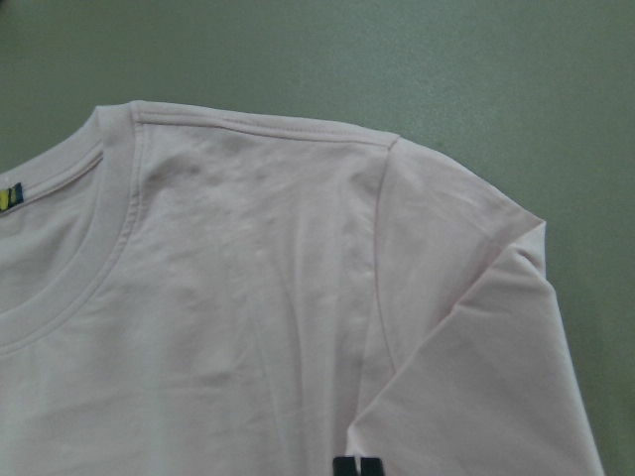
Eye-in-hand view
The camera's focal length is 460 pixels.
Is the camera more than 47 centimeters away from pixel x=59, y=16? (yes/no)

No.

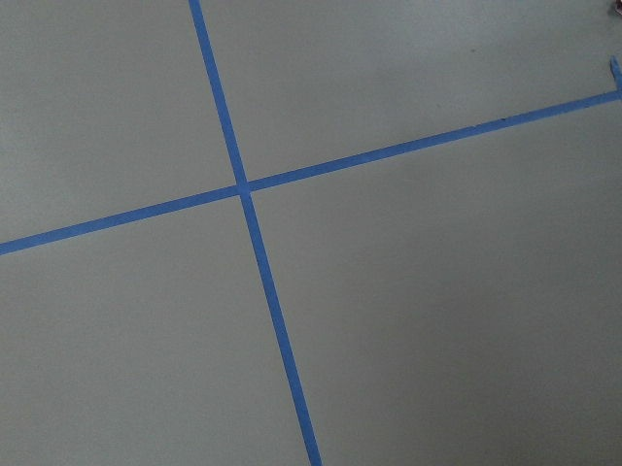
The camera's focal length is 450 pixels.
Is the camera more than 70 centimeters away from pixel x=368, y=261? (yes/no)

No.

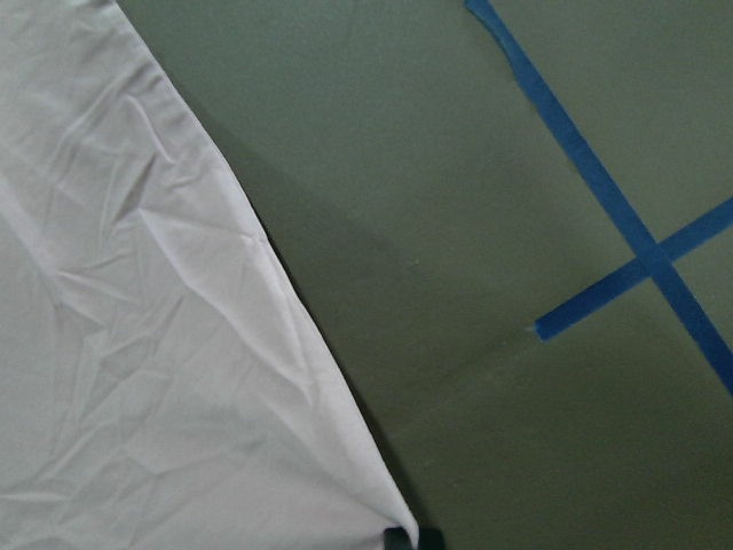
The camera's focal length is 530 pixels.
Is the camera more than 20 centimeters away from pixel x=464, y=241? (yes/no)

Yes.

